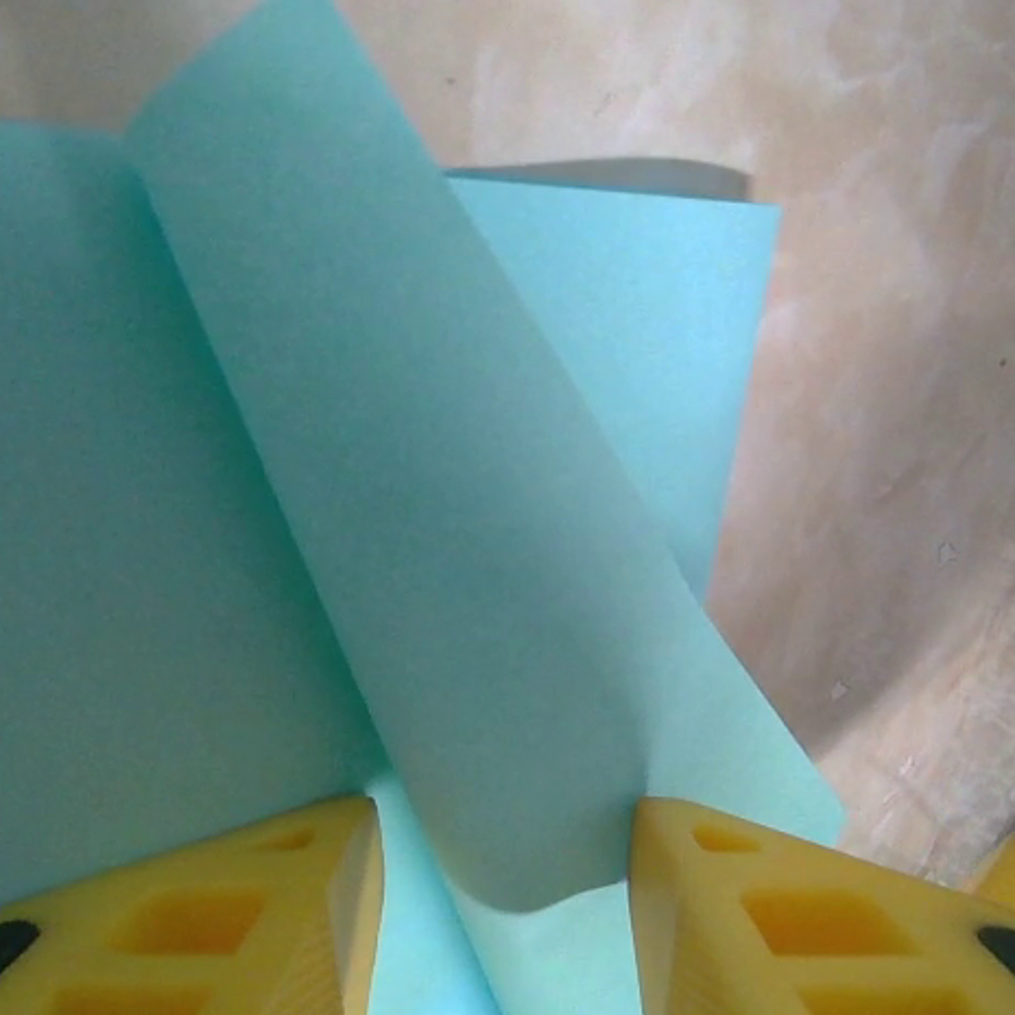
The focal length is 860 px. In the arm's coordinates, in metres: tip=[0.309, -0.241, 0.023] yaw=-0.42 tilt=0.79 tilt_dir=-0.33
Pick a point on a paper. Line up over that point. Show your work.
Paper: at (544, 675)
Going straight down, the gripper lands at: (501, 838)
Error right in the image ~ 0.001 m
Error up in the image ~ 0.022 m
Image right, in the arm's axes = (cos(yaw), sin(yaw)) = (cos(-0.42), sin(-0.42)) = (0.913, -0.408)
Image up, in the arm's axes = (-sin(yaw), cos(yaw)) = (0.408, 0.913)
Move = error right * image right + error up * image up = 0.001 * (0.913, -0.408) + 0.022 * (0.408, 0.913) = (0.010, 0.020) m
New position = tip + move = (0.309, -0.241) + (0.010, 0.020) = (0.319, -0.221) m
Distance to move = sqrt(0.010**2 + 0.020**2) = 0.022 m
Lined up before the move (within 0.02 m)? 0.022 >= 0.02, so no
